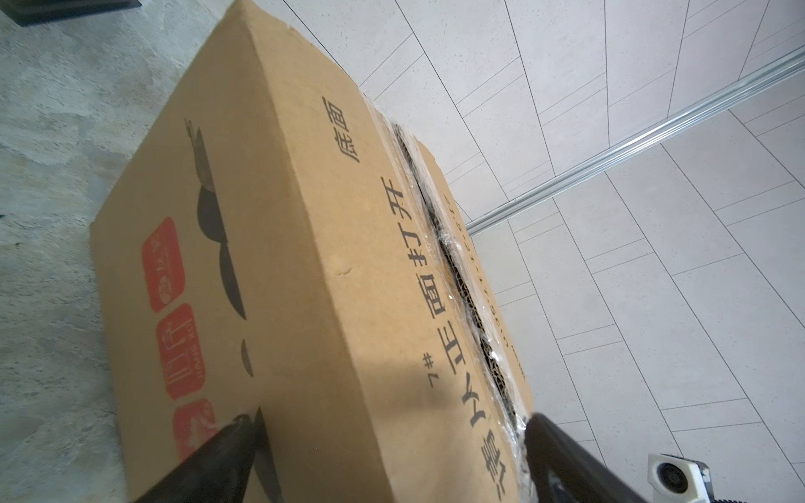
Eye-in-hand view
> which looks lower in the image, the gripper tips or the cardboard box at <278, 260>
The gripper tips
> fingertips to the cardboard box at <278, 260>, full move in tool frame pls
Left by 3.4 centimetres / up by 5.1 centimetres / forward by 1.7 centimetres
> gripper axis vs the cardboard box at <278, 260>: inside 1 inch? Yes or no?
No
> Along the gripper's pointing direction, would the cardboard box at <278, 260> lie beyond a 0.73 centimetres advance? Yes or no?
Yes
